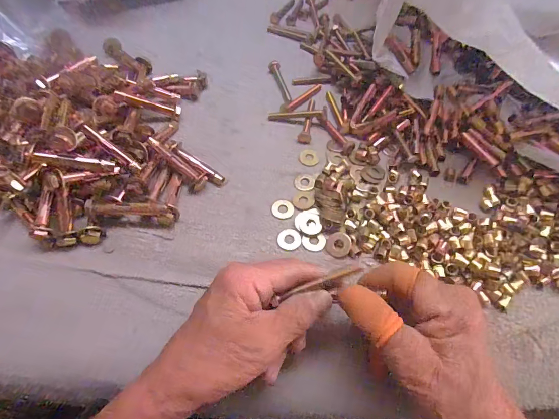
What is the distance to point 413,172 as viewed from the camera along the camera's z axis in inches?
12.88

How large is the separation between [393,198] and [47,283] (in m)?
0.30

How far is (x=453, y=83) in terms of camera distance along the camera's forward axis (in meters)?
0.37

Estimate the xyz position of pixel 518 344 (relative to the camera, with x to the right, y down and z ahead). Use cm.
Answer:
(18.1, 10.3, 25.1)

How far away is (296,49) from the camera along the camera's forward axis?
420mm

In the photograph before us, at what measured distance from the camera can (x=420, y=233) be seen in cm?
28.4

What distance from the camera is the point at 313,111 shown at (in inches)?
14.55

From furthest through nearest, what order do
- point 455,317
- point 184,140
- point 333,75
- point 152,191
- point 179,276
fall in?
point 333,75 → point 184,140 → point 152,191 → point 179,276 → point 455,317

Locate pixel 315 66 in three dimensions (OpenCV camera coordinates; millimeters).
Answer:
(44, -173, 402)

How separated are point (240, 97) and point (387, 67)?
0.532ft

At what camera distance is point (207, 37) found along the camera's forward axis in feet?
1.42

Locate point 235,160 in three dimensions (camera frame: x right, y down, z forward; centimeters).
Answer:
(-4.4, -4.9, 33.4)

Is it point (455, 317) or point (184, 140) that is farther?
point (184, 140)

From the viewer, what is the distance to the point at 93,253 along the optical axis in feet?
0.89

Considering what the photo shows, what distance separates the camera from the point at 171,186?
305 millimetres

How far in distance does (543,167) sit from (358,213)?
18.2cm

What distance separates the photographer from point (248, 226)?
0.976 feet

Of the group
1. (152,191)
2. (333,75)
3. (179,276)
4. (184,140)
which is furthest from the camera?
(333,75)

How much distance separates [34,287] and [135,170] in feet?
0.40

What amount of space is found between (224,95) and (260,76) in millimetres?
52

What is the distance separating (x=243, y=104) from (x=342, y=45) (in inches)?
6.03

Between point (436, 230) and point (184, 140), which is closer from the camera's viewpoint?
point (436, 230)

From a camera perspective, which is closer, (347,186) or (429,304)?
(429,304)
